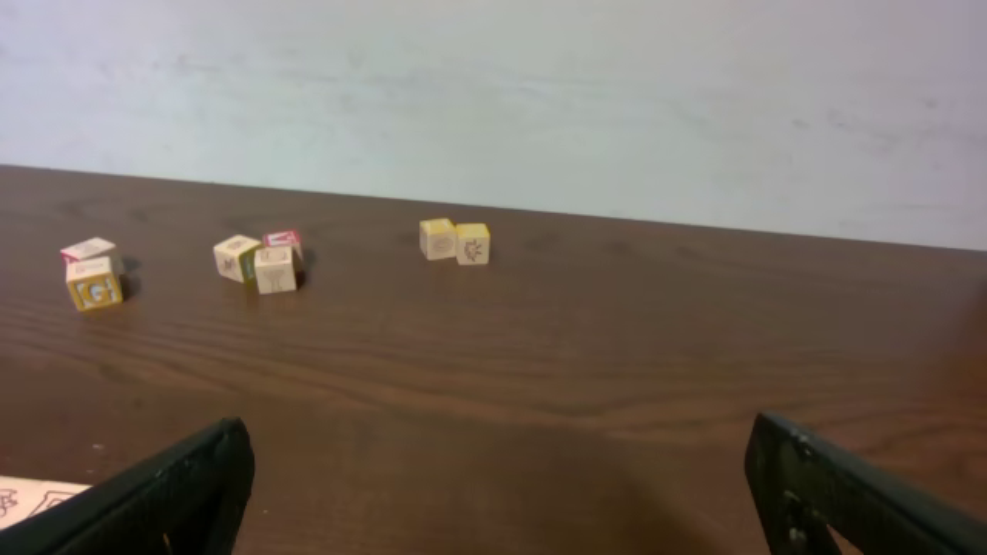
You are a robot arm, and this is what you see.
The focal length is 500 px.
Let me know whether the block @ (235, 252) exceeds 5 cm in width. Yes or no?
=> no
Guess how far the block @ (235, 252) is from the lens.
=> 426 mm
